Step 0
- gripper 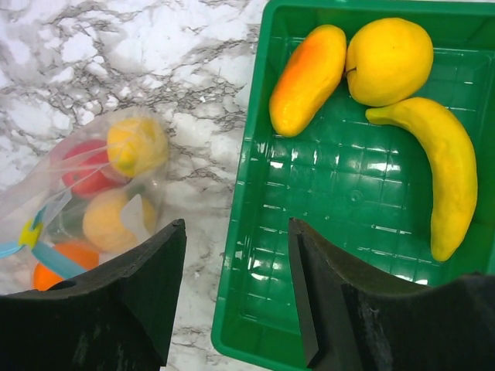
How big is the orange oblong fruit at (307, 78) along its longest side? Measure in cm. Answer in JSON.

{"result_cm": 11.7}

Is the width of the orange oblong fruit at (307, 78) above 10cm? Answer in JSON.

{"result": false}

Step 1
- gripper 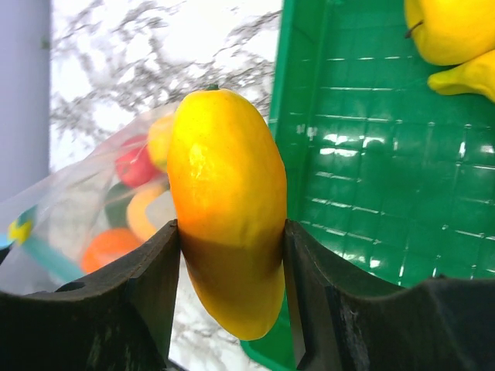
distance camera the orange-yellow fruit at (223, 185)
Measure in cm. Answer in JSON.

{"result_cm": 11.2}

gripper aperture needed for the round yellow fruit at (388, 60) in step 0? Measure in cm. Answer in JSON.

{"result_cm": 7.5}

